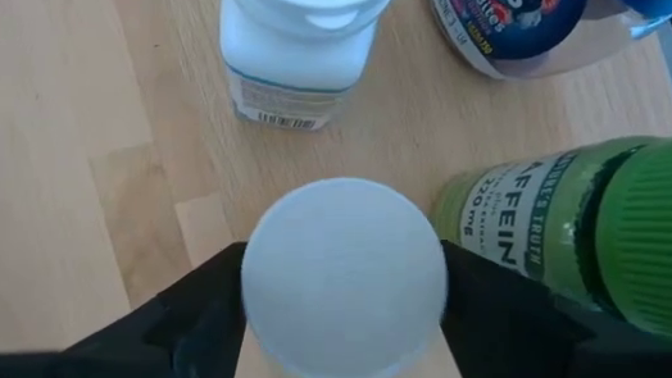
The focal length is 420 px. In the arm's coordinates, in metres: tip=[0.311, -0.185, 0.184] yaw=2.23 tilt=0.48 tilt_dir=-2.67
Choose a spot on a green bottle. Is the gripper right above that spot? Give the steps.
Green bottle: pixel (612, 224)
Where the gripper would land: (342, 261)
Gap right in the picture ≈ 0.045 m
Gap up in the picture ≈ 0.009 m
Picture right, in the arm's axes = (cos(yaw), sin(yaw)) = (cos(2.23), sin(2.23)) = (-0.612, 0.790)
Picture up, in the arm's axes = (-sin(yaw), cos(yaw)) = (-0.790, -0.612)
Move = gap right × picture right + gap up × picture up = 0.045 × (-0.612, 0.790) + 0.009 × (-0.790, -0.612) = (-0.035, 0.030) m
Goal = tip + move = (0.311, -0.185) + (-0.035, 0.030) = (0.276, -0.155) m
Distance to move = √((-0.035)² + 0.030²) = 0.046 m
Lined up (within 0.02 m)? 0.046 ≥ 0.02, so no
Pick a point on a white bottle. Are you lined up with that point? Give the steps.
White bottle: pixel (304, 21)
Where the gripper would land: (342, 261)
Gap right in the picture ≈ -0.013 m
Gap up in the picture ≈ 0.048 m
Picture right, in the arm's axes = (cos(yaw), sin(yaw)) = (cos(2.23), sin(2.23)) = (-0.612, 0.790)
Picture up, in the arm's axes = (-sin(yaw), cos(yaw)) = (-0.790, -0.612)
Move = gap right × picture right + gap up × picture up = -0.013 × (-0.612, 0.790) + 0.048 × (-0.790, -0.612) = (-0.030, -0.040) m
Goal = tip + move = (0.311, -0.185) + (-0.030, -0.040) = (0.281, -0.225) m
Distance to move = √((-0.030)² + (-0.040)²) = 0.050 m
Lined up (within 0.02 m)? 0.050 ≥ 0.02, so no
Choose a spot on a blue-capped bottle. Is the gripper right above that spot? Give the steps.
Blue-capped bottle: pixel (508, 0)
Where the gripper would land: (342, 261)
Gap right in the picture ≈ 0.053 m
Gap up in the picture ≈ 0.079 m
Picture right, in the arm's axes = (cos(yaw), sin(yaw)) = (cos(2.23), sin(2.23)) = (-0.612, 0.790)
Picture up, in the arm's axes = (-sin(yaw), cos(yaw)) = (-0.790, -0.612)
Move = gap right × picture right + gap up × picture up = 0.053 × (-0.612, 0.790) + 0.079 × (-0.790, -0.612) = (-0.095, -0.006) m
Goal = tip + move = (0.311, -0.185) + (-0.095, -0.006) = (0.216, -0.191) m
Distance to move = √((-0.095)² + (-0.006)²) = 0.095 m
Lined up (within 0.02 m)? 0.095 ≥ 0.02, so no
